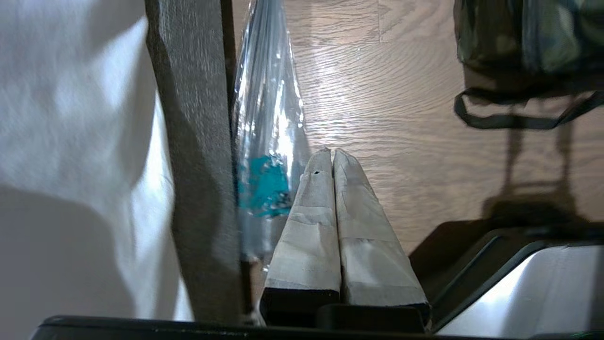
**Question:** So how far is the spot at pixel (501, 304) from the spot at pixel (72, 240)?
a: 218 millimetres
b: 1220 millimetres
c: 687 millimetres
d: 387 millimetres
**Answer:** d

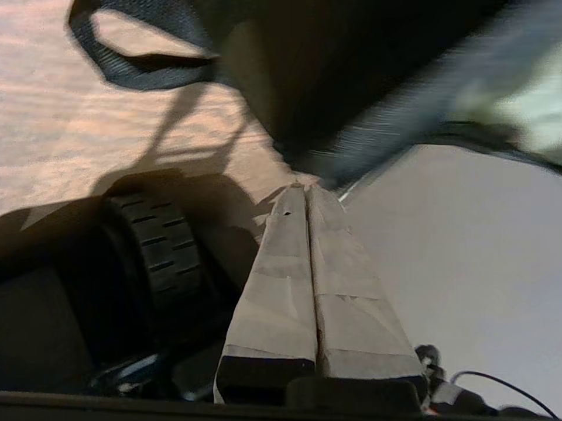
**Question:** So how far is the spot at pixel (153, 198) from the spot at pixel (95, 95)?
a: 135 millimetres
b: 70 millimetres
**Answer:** a

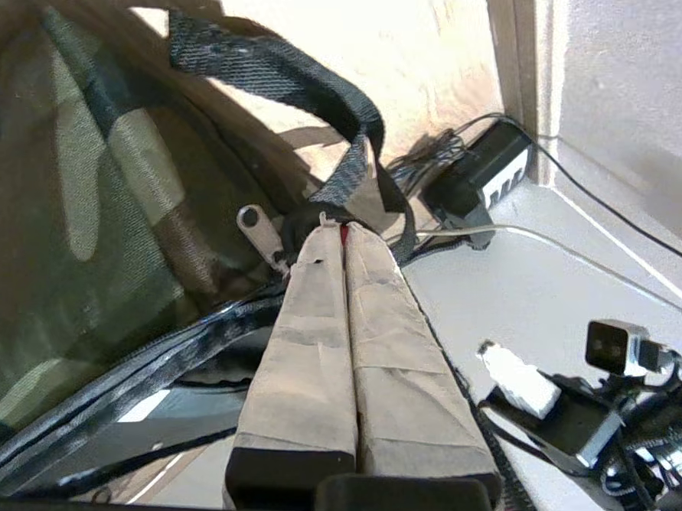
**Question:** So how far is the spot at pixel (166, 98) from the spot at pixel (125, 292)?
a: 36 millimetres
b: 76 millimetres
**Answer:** b

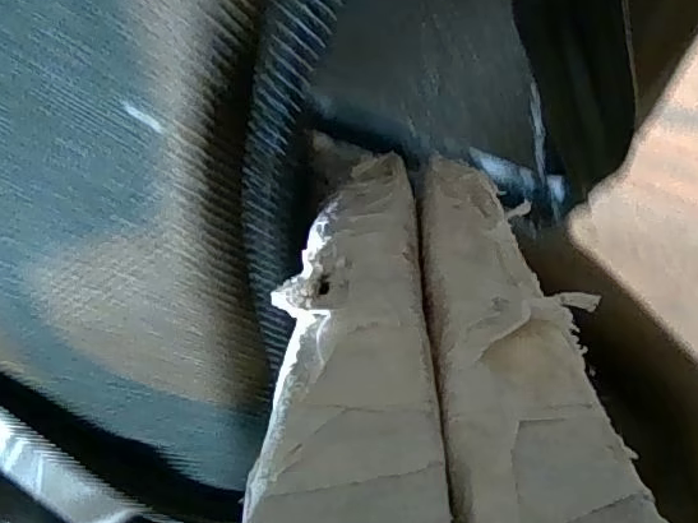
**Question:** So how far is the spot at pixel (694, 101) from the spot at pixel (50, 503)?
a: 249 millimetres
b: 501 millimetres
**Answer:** b

